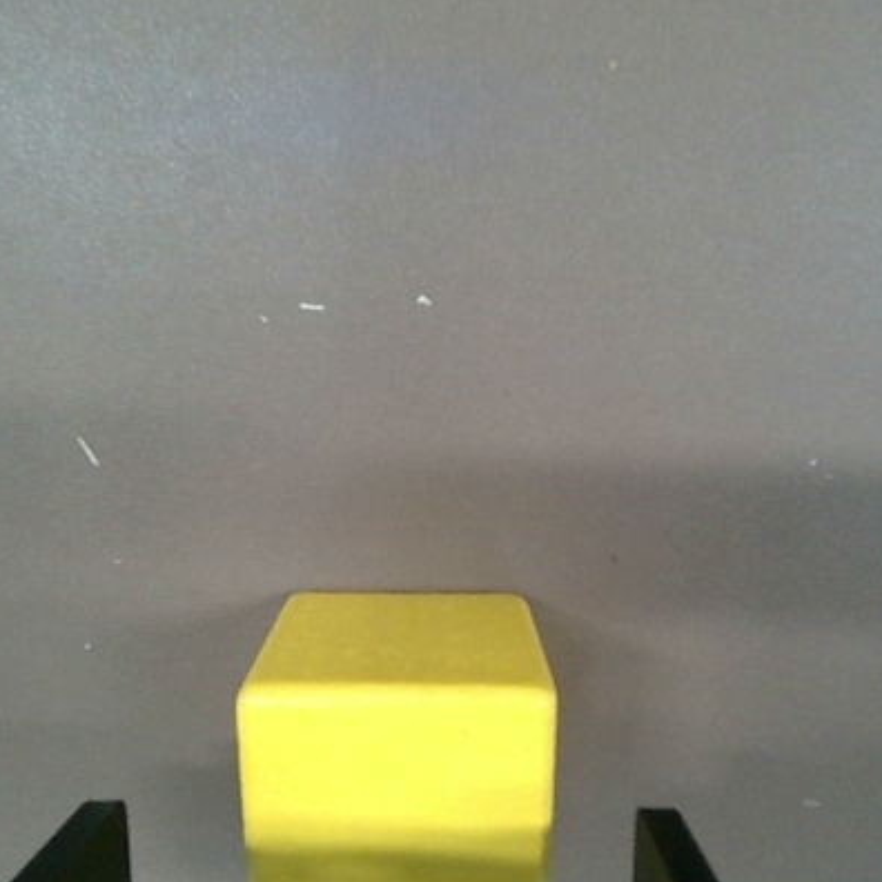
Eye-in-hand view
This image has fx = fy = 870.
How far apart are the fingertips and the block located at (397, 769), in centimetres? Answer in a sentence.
Distance from the claw tips to the block located at (397, 769) is estimated at 3.7 centimetres.
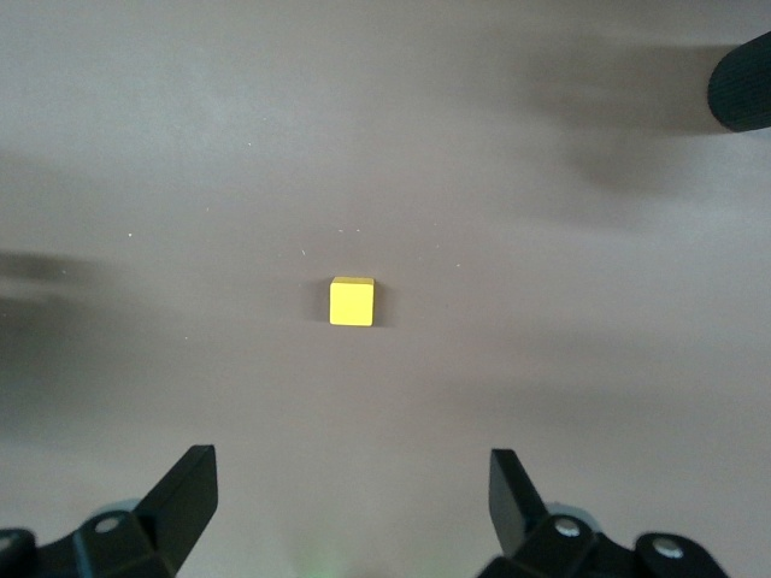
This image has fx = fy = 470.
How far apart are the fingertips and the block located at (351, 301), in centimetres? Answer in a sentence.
Distance from the claw tips to the block located at (351, 301) is estimated at 38.2 centimetres.
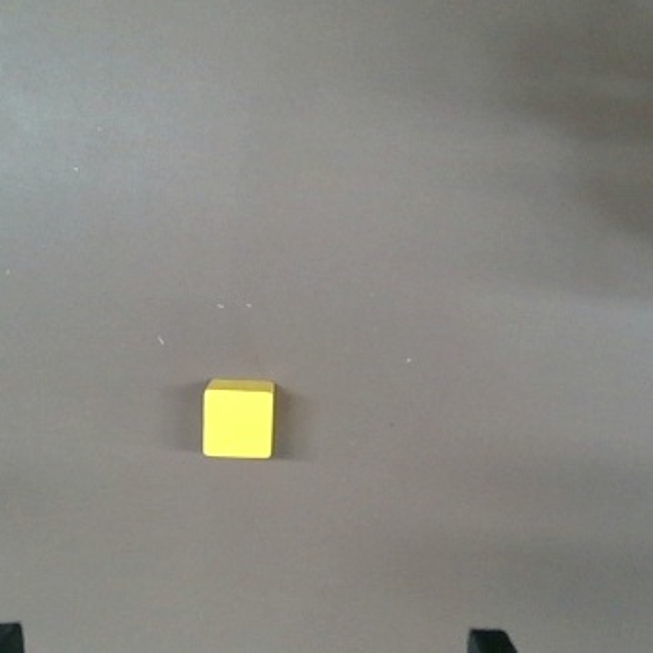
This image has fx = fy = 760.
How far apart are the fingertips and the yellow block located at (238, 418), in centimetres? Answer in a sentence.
Distance from the claw tips to the yellow block located at (238, 418) is estimated at 38.5 centimetres.
